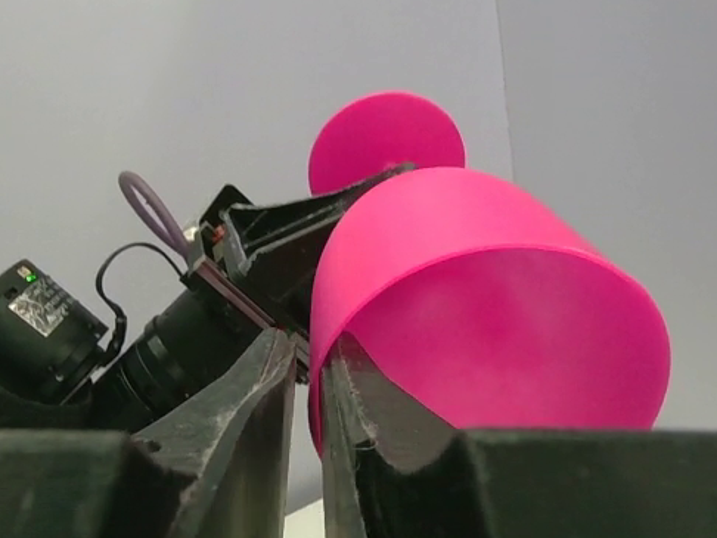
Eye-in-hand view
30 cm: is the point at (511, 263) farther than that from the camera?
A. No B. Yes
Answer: A. No
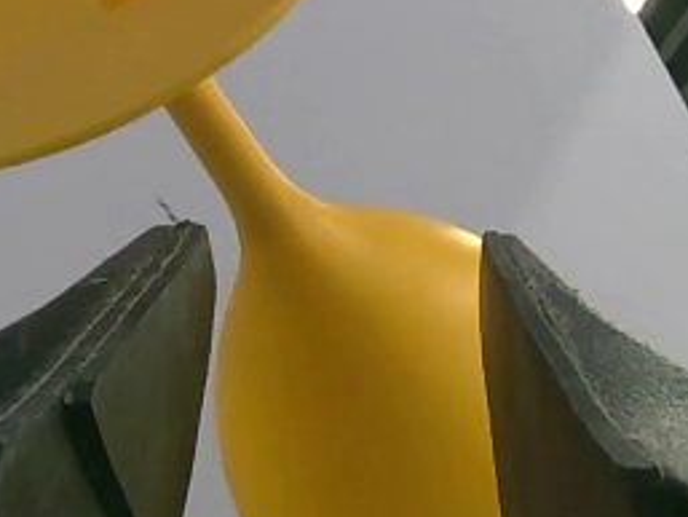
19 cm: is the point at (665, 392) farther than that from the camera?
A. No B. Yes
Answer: A. No
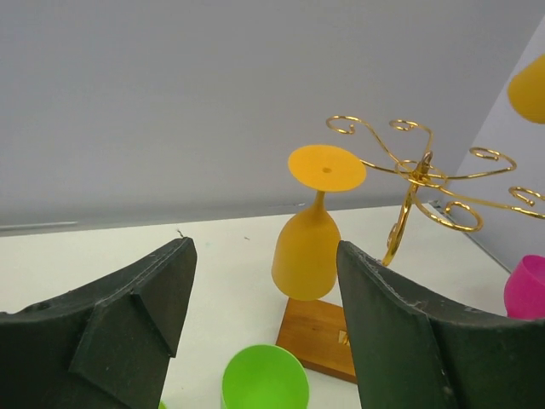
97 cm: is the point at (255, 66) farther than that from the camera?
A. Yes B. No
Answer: B. No
